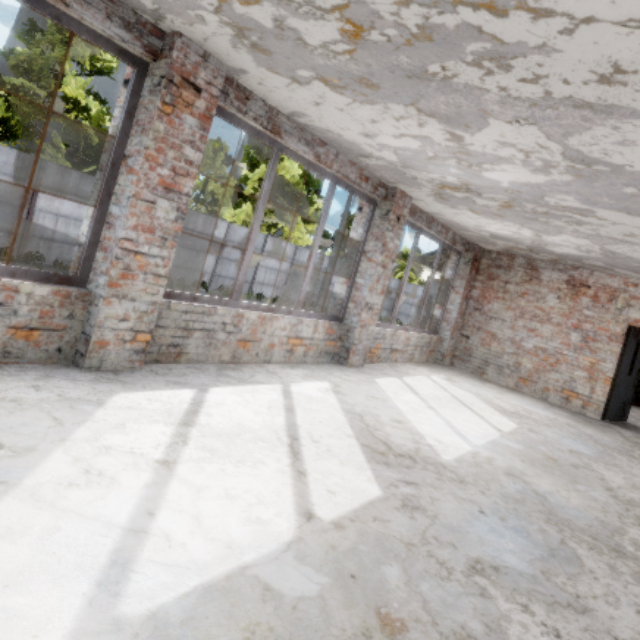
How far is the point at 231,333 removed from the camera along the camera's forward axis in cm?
607

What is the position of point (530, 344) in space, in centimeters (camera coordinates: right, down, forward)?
(512, 56, 1111)

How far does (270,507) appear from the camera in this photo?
3.02 metres

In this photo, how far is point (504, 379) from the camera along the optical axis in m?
11.4

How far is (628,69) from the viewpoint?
2664mm

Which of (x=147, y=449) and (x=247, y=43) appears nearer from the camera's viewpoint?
(x=147, y=449)

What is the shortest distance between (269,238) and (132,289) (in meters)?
22.7

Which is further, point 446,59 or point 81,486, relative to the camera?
point 446,59

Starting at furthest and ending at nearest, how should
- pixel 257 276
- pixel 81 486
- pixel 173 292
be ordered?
pixel 257 276
pixel 173 292
pixel 81 486

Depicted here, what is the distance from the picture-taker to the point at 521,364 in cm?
1121

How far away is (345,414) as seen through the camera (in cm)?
536

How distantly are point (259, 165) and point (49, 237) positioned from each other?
14.0 m

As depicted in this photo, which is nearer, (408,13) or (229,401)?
(408,13)

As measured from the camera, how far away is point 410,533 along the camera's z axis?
10.3 feet

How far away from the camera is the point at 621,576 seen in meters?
3.33

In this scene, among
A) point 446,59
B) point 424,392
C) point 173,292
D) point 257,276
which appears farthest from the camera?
point 257,276

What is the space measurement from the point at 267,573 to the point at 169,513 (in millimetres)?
649

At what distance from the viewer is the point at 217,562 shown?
2.39m

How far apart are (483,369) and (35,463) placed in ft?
34.8

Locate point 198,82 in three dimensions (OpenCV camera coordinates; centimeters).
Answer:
(-116, -230, 444)

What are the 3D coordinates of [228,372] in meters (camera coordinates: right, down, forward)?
(-1.08, 0.60, 5.78)

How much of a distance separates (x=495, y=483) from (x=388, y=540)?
1.95m

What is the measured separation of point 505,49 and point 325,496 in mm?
3222
